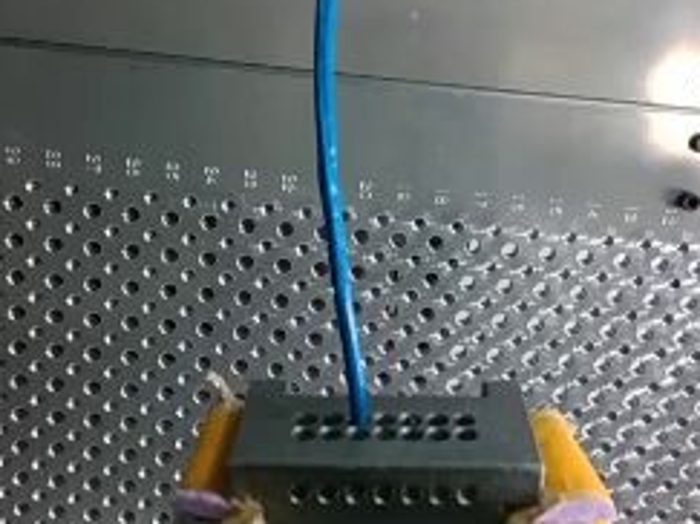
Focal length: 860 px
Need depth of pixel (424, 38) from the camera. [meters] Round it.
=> ~0.43 m
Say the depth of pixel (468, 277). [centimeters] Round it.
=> ~47 cm
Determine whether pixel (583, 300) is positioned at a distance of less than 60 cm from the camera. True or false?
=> true
